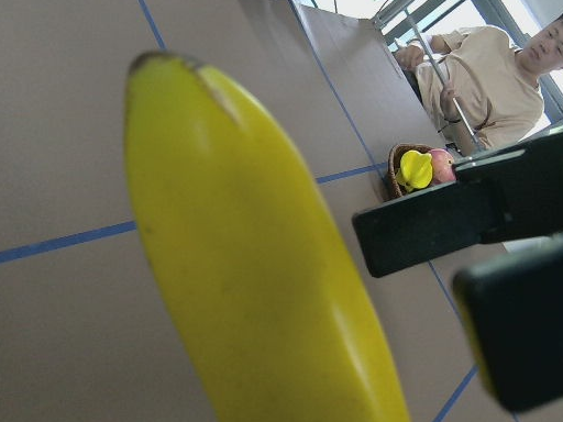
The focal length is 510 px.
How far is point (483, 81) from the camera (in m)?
2.057
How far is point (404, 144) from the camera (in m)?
1.039
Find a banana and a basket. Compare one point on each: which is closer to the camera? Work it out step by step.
Banana: pixel (266, 300), depth: about 11.4 cm
Basket: pixel (403, 147), depth: about 102.8 cm
Compare the depths: 11.4 < 102.8
Closer to the camera: banana
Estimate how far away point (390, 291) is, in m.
0.824
